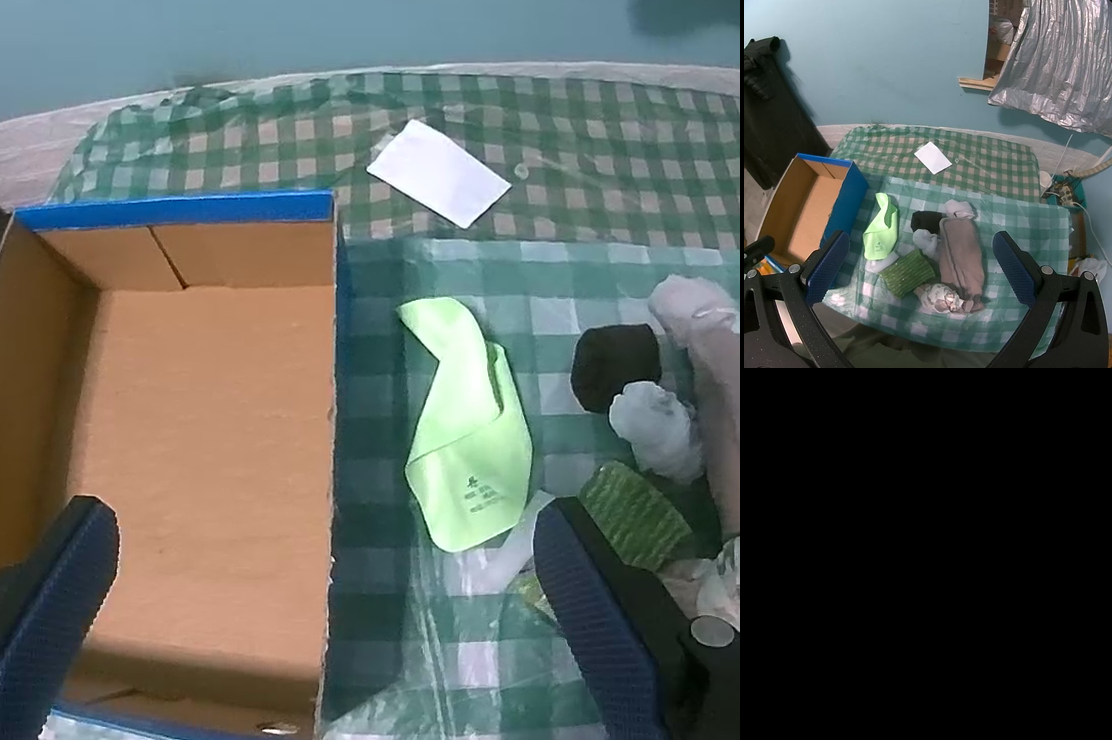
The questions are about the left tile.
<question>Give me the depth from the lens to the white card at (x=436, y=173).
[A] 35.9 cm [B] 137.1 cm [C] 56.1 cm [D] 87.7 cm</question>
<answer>D</answer>
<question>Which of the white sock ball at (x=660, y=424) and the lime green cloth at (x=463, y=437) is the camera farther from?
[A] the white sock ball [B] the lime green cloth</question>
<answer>B</answer>
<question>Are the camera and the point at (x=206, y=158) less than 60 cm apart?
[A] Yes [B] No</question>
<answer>B</answer>
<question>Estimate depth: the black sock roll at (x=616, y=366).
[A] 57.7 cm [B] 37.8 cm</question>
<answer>B</answer>
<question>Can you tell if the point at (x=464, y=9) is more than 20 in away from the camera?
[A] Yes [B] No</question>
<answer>A</answer>
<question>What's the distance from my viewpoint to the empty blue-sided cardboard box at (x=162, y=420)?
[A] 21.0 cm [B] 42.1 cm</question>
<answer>B</answer>
